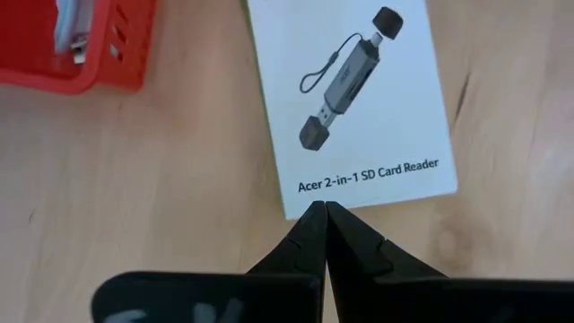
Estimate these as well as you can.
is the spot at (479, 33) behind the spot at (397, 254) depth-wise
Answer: yes
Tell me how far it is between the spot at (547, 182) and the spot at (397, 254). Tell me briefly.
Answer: The distance separating the spot at (547, 182) and the spot at (397, 254) is roughly 0.137 m.
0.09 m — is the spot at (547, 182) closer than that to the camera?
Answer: no
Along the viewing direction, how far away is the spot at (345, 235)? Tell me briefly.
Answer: The spot at (345, 235) lies at roughly 0.077 m from the camera.
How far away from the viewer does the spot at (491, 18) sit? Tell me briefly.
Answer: In camera coordinates, the spot at (491, 18) has a depth of 0.148 m.
